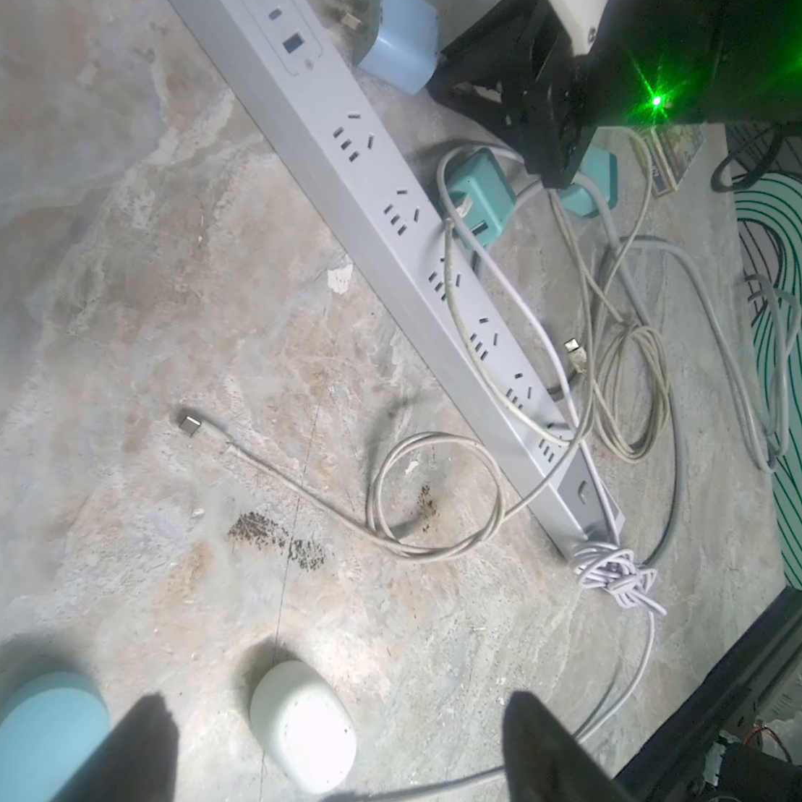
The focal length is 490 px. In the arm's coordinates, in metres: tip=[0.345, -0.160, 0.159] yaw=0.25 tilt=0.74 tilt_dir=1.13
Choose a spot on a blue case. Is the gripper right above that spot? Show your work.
Blue case: at (42, 750)
Going straight down, the gripper lands at: (169, 572)
Offset right in the image ≈ -0.050 m
Offset up in the image ≈ -0.054 m
Image right, in the arm's axes = (cos(yaw), sin(yaw)) = (cos(0.25), sin(0.25)) = (0.969, 0.247)
Image up, in the arm's axes = (-sin(yaw), cos(yaw)) = (-0.247, 0.969)
Move = offset right × image right + offset up × image up = -0.050 × (0.969, 0.247) + (-0.054) × (-0.247, 0.969) = (-0.035, -0.065) m
Target = tip + move = (0.345, -0.160) + (-0.035, -0.065) = (0.310, -0.225) m
Length of the move = √((-0.035)² + (-0.065)²) = 0.074 m
Lined up (within 0.02 m)? 0.074 ≥ 0.02, so no
